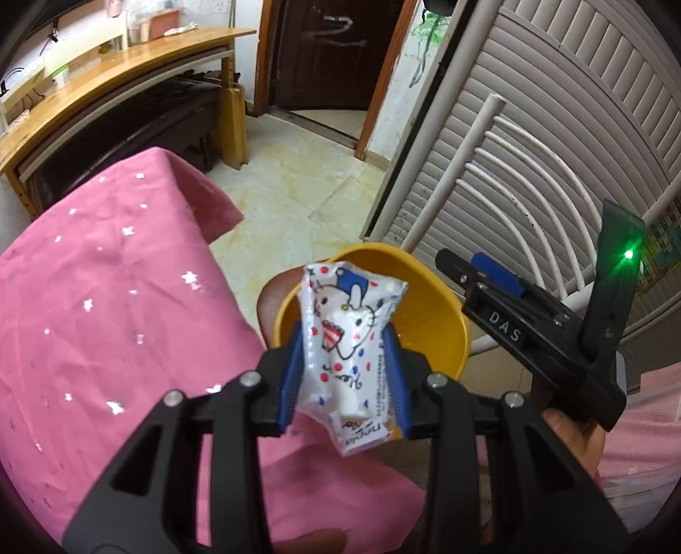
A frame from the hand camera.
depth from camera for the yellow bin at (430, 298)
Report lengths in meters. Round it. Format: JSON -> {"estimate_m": 0.35}
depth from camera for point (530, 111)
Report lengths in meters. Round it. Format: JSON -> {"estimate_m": 0.44}
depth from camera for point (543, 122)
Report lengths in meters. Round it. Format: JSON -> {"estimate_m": 0.43}
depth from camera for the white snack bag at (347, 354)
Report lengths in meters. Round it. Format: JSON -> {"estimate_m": 0.11}
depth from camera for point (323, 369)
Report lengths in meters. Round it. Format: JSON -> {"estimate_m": 0.10}
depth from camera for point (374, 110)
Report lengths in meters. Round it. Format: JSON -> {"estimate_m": 1.24}
